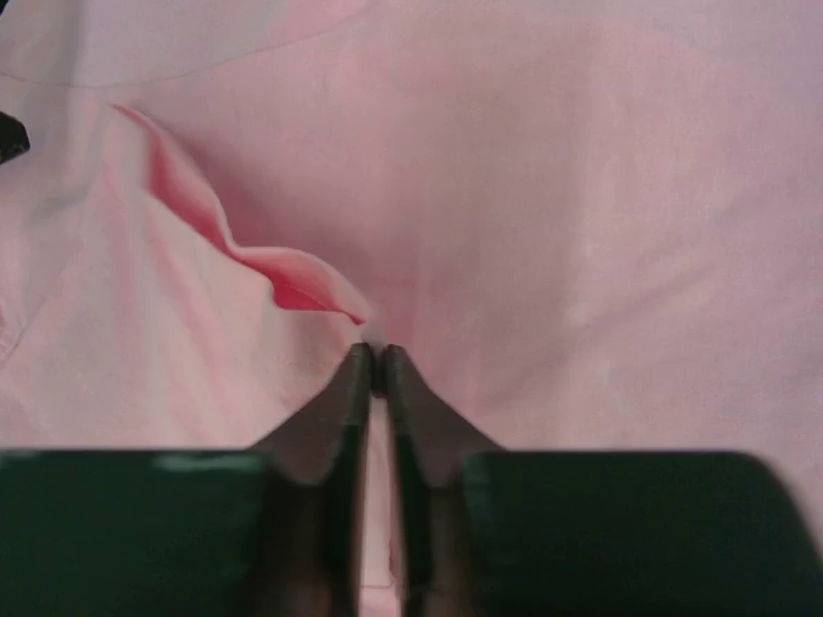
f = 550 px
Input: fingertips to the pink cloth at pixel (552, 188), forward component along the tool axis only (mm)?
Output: 76mm
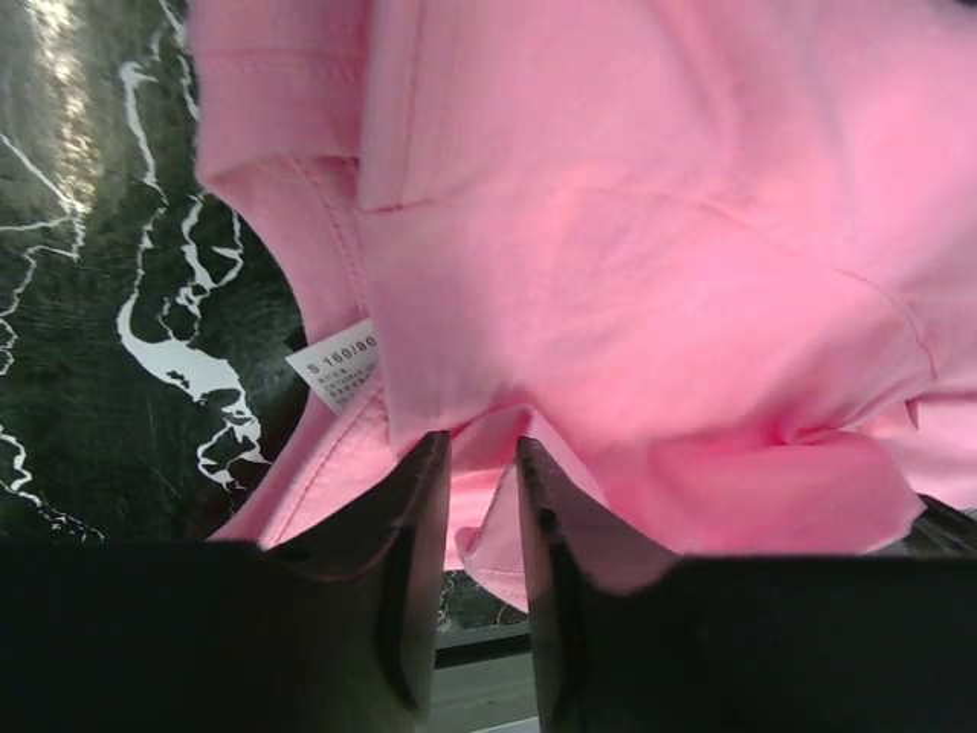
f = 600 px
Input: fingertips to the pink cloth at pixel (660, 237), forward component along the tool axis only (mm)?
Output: 36mm
